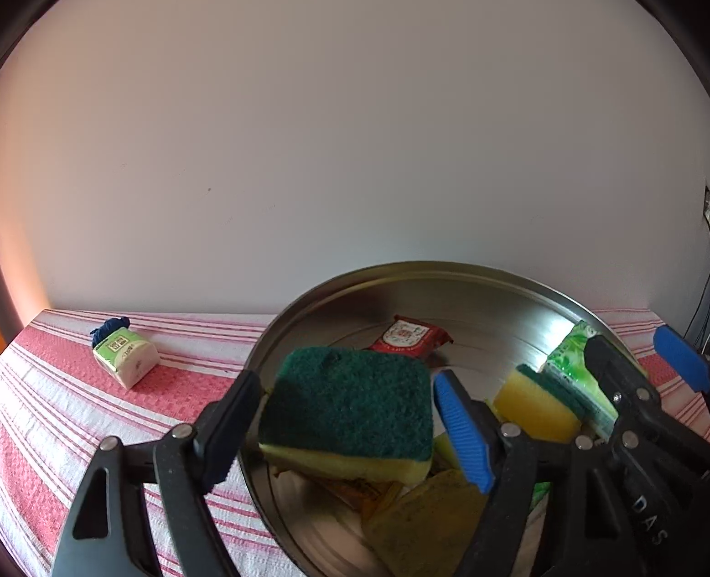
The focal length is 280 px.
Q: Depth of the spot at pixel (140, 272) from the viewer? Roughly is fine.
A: 11 in
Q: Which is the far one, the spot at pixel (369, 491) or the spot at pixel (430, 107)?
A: the spot at pixel (430, 107)
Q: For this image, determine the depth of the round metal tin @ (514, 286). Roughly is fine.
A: 9 in
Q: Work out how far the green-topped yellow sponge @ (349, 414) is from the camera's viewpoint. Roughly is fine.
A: 4 in
